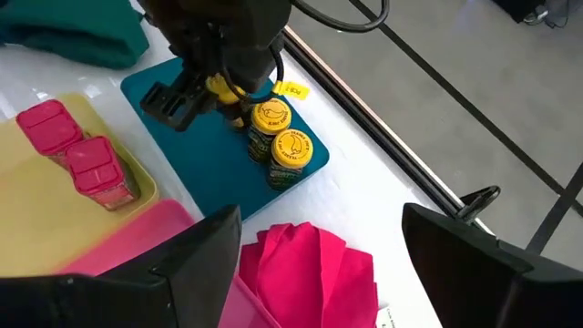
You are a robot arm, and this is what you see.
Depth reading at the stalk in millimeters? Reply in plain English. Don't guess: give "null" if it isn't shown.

null

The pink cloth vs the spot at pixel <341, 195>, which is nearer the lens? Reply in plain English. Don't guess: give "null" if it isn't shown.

Of the pink cloth and the spot at pixel <341, 195>, the camera is closer to the pink cloth.

